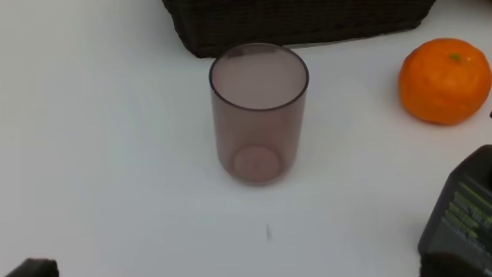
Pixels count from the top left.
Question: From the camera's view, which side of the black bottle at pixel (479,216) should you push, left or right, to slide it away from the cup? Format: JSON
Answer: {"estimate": "left"}

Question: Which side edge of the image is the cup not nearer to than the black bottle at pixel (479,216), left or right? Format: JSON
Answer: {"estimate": "right"}

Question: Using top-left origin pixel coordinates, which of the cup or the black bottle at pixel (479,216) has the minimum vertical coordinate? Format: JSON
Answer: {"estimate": "the cup"}

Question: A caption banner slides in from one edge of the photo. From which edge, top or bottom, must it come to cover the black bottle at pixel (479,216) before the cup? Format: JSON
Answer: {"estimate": "bottom"}

